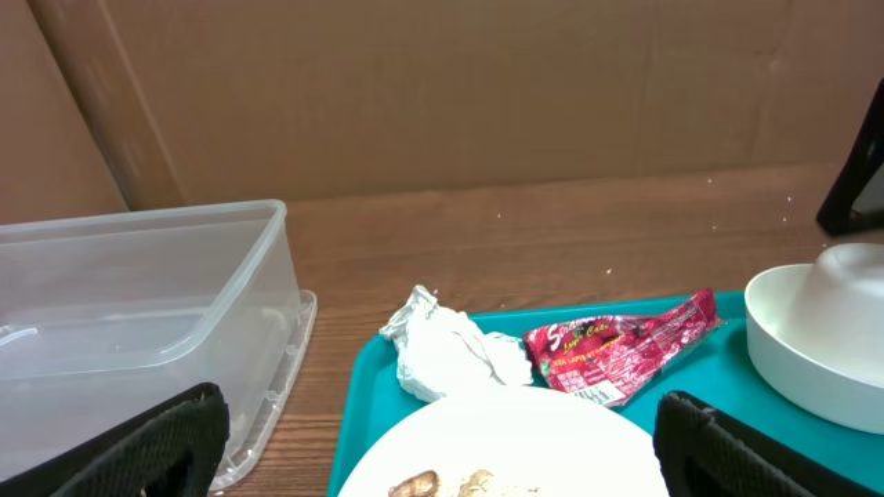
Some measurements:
Operator: To push the white bowl at x=843, y=398 aside, should the gripper travel along the right or left part of the frame?
Robot: right
Operator: As a diptych made by cutting this image in two, which panel shows the part of the teal tray at x=713, y=372, right or left?
Robot: right
